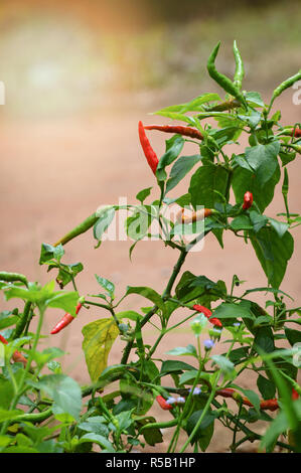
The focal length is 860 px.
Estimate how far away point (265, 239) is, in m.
0.73
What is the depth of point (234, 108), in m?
0.76
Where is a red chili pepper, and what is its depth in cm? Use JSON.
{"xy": [176, 130], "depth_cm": 75.9}
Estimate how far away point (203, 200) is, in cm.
76.2
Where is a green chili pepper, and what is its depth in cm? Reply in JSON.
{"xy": [223, 77], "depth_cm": 70.7}
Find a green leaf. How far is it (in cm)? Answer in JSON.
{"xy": [191, 104], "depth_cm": 72.9}
